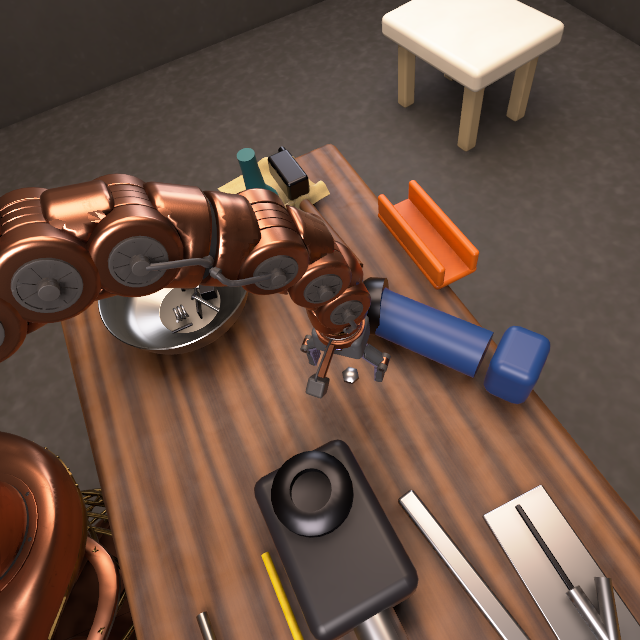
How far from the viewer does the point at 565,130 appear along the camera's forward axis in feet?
7.105

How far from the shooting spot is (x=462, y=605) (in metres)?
0.680

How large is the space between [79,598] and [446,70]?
2.037 m

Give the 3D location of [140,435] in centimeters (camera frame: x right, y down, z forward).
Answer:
(-30.3, 19.5, 86.6)

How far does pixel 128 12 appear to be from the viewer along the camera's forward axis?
2.560 meters

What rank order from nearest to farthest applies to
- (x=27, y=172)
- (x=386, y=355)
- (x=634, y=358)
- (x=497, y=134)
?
(x=386, y=355) < (x=634, y=358) < (x=497, y=134) < (x=27, y=172)

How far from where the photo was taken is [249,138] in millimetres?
2401

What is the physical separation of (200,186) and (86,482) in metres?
1.297

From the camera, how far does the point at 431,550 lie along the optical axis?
0.719m

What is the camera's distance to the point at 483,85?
1.847 m

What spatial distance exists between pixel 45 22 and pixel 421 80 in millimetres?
1808

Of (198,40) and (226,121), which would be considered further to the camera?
(198,40)

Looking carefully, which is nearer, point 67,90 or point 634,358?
point 634,358

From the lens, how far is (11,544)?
0.673 metres

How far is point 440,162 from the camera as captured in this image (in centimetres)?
216.1

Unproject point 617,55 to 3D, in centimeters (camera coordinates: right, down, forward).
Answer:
(137.6, -122.3, 237.6)

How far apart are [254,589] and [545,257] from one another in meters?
1.562

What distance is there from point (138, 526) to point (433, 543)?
44.2cm

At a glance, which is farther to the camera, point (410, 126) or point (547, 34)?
point (410, 126)

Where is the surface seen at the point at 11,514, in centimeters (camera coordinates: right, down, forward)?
(-40.9, 25.8, 68.0)

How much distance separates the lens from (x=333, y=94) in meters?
2.493

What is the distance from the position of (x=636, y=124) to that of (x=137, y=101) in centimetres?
234.8

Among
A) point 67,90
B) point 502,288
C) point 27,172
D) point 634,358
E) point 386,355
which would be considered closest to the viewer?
point 386,355
